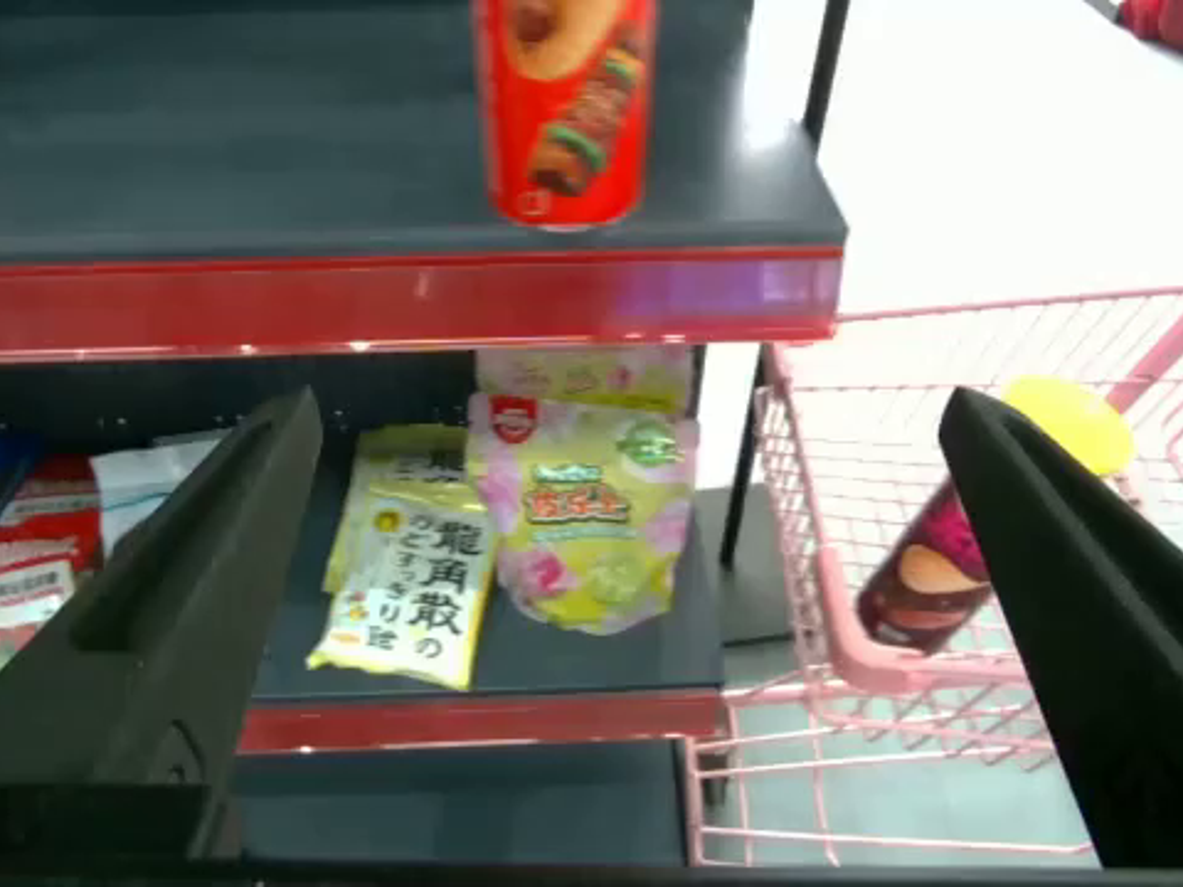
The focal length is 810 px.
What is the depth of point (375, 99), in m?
0.446
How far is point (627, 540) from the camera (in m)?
0.618
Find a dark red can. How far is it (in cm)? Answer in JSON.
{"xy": [563, 48], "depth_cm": 28.9}
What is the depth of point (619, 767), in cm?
99.0
